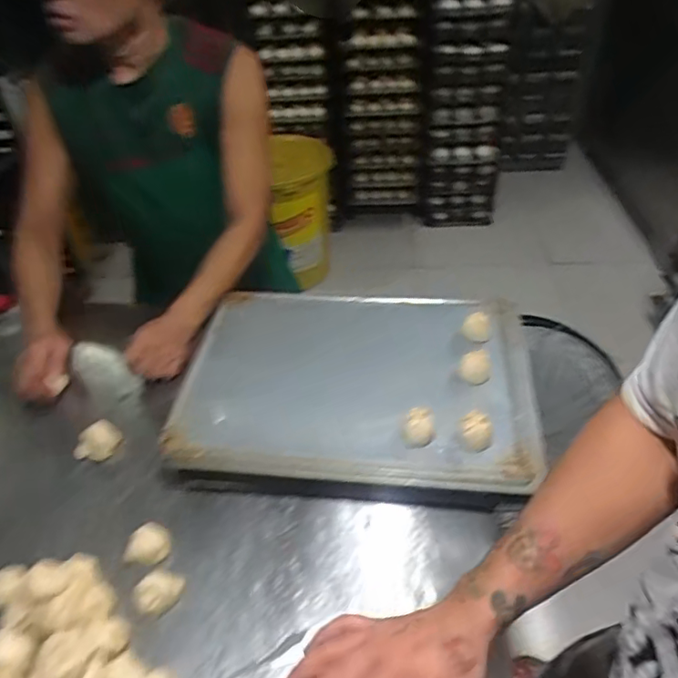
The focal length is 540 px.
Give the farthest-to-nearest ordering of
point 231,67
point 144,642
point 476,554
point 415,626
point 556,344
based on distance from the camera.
point 556,344
point 231,67
point 476,554
point 144,642
point 415,626

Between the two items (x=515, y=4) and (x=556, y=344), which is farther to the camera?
(x=515, y=4)

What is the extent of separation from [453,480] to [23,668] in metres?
0.489

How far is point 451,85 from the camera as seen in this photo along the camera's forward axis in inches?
77.10

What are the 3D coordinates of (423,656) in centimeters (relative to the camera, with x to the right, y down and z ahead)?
(6.4, 24.1, 41.0)

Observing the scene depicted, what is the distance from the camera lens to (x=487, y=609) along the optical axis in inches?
17.04

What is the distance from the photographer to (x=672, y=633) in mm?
330

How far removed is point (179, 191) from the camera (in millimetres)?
965

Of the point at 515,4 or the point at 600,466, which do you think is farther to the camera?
the point at 515,4

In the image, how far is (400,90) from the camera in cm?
200.7

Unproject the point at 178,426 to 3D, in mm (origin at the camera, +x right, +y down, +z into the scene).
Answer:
(-210, 115, 703)

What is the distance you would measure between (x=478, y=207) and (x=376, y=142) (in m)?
0.559

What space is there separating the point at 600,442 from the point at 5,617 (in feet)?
2.031

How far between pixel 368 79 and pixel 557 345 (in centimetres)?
136.1

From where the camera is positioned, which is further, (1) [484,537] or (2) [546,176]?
(2) [546,176]

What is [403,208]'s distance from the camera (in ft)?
7.857

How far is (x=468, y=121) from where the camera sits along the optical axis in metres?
2.152

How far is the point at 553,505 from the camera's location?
45.6cm

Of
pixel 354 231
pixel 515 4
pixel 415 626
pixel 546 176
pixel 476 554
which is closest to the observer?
pixel 415 626

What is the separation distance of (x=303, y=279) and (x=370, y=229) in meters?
0.391

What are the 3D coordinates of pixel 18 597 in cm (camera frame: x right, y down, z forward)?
(-34.1, 27.5, 57.4)

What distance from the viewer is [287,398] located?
2.421 ft

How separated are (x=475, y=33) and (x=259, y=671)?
2001 mm
